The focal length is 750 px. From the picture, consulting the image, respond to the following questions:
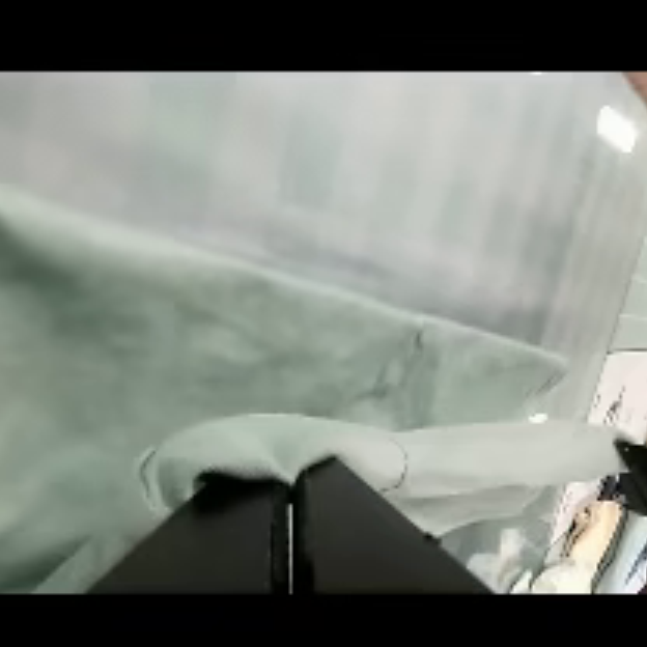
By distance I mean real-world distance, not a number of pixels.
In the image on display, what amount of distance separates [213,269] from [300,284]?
0.194 ft

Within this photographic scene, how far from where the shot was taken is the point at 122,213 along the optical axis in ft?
0.811

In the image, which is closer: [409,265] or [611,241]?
[409,265]

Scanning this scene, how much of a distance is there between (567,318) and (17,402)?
560 millimetres

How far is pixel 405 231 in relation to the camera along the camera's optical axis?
0.404 metres

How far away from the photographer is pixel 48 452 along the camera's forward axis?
0.808 feet

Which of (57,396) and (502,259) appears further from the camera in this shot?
(502,259)

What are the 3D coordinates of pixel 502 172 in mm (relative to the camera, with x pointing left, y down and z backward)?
(-114, -96, -484)

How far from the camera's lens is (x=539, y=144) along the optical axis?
52.1cm

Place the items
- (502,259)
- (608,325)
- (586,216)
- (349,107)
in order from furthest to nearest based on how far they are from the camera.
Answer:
(608,325) → (586,216) → (502,259) → (349,107)

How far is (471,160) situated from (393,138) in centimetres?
9.2

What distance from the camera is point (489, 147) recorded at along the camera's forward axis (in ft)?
1.502

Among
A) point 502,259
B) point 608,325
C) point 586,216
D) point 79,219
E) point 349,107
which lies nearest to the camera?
point 79,219

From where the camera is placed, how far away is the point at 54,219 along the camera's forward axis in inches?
8.85

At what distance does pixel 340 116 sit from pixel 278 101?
44mm

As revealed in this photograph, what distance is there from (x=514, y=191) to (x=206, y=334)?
0.291 metres

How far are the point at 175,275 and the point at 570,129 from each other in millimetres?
395

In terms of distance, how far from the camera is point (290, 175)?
31.2cm

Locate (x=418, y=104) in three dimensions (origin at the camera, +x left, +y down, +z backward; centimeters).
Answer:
(-4.7, -10.9, -37.7)

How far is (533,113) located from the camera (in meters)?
0.497

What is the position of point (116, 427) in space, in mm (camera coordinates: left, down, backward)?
(75, 38, -269)

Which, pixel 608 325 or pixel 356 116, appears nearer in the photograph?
pixel 356 116

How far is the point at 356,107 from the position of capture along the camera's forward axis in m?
0.336
